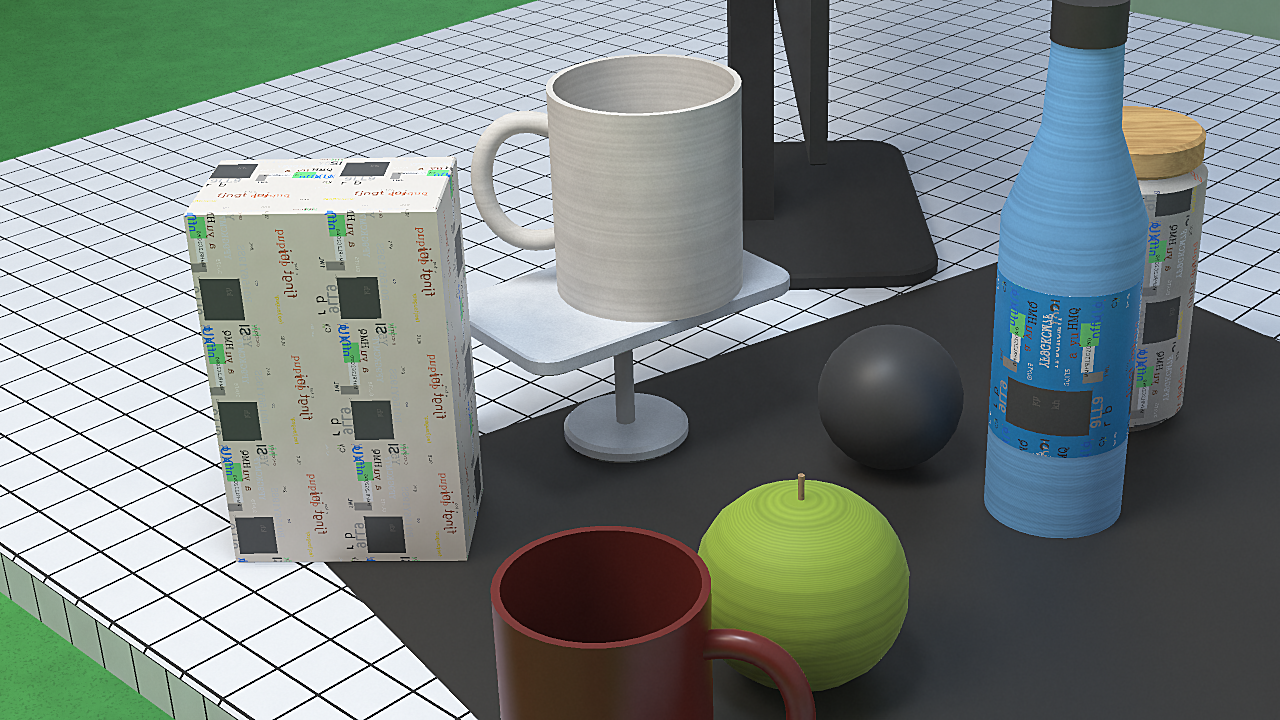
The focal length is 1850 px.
[INFO] camera-to-bottle at x=1068, y=293 distance: 752 mm
[INFO] camera depth of the ball at x=890, y=397: 821 mm
[INFO] distance from camera to the monitor at x=835, y=202: 1135 mm
